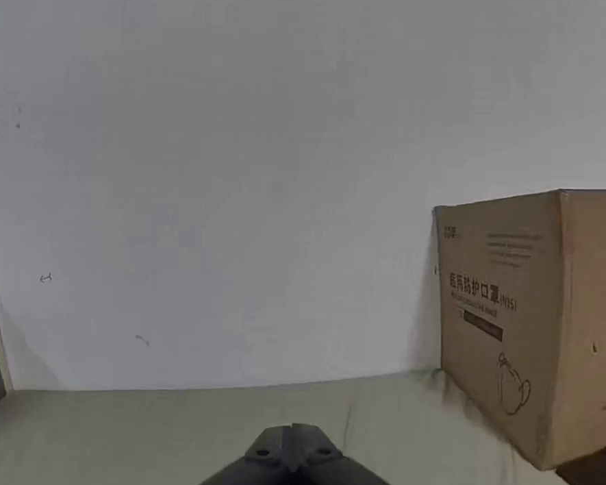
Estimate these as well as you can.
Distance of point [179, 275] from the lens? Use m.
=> Point [179, 275] sits about 1.120 m away.
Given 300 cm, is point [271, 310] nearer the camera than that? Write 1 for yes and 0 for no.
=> 1
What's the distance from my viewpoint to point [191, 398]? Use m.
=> Roughly 1.026 m from the viewpoint.
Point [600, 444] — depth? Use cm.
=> Point [600, 444] sits about 53.4 cm away.
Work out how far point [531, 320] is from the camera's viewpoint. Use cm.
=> The camera is 62.5 cm from point [531, 320].
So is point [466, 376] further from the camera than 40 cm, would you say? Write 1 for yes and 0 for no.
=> 1
